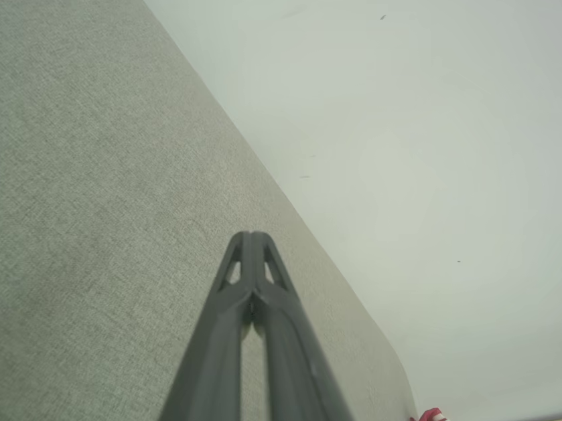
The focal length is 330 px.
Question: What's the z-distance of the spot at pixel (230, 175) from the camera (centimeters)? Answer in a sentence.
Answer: The depth is 32.8 centimeters.

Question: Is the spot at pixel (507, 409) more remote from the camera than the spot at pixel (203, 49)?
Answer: yep

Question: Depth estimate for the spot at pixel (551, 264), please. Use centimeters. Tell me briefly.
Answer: 80.3 centimeters or so.

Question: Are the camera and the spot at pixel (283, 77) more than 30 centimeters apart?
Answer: yep

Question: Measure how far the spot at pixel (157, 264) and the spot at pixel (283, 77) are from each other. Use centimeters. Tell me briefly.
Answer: Around 46.9 centimeters.

